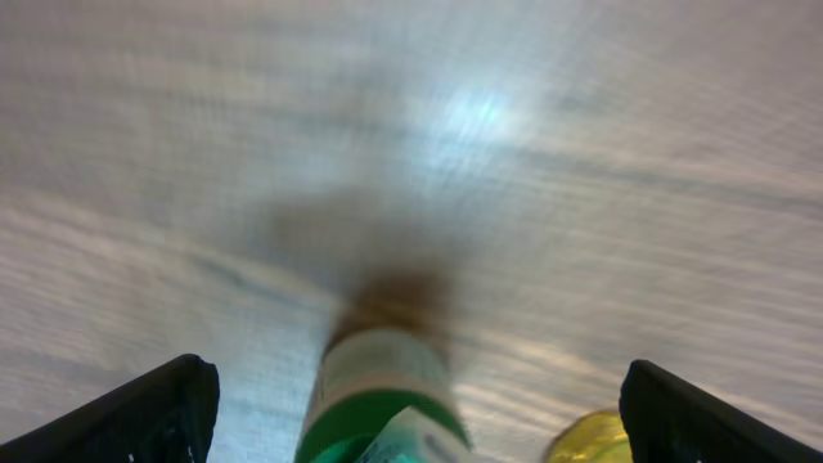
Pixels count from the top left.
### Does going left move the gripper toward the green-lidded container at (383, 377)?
yes

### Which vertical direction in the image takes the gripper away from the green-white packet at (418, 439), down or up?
up

